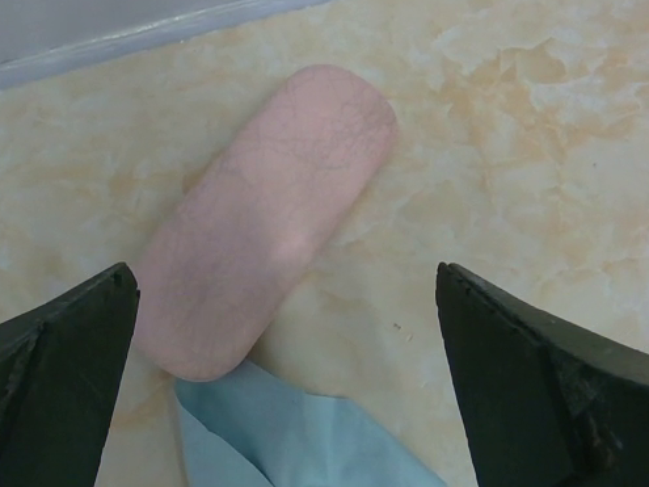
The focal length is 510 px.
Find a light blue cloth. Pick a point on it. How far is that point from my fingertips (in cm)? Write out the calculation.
Where the fingertips would meet: at (286, 278), depth ≈ 14.9 cm
Light blue cloth: at (278, 454), depth ≈ 20.7 cm
Ahead = object depth − fingertip depth = 20.7 − 14.9 = 5.8 cm
Right of the fingertips ≈ -0.3 cm
Down from the fingertips ≈ 7.9 cm
Straight-line distance = √(ahead² + right² + down²) = √(5.8² + (-0.3)² + 7.9²) = 9.8 cm
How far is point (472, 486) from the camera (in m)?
0.210
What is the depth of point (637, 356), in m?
0.083
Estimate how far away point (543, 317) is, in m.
0.102
